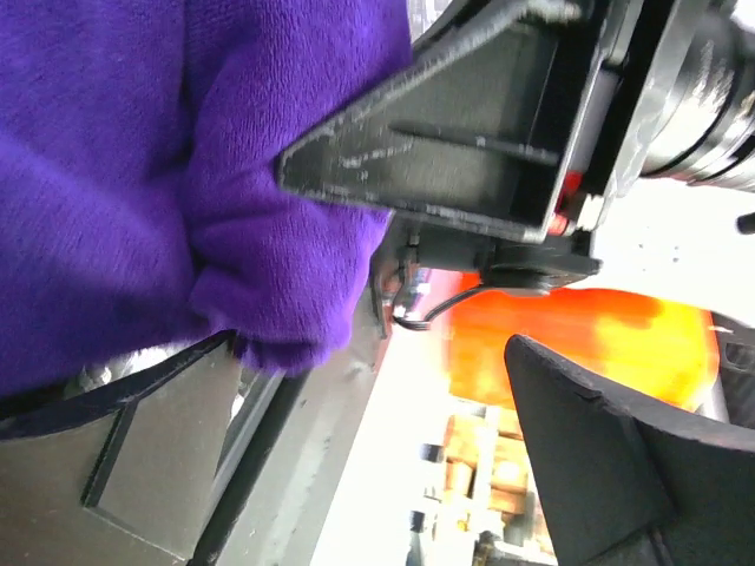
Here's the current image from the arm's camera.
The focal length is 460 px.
> does the gripper's pointing line pass within 0.04 m of the plain deep purple cloth towel located at [150, 230]
no
> How much does the wrist need to advance for the fingertips to be even with the plain deep purple cloth towel located at [150, 230], in m?
0.008 m
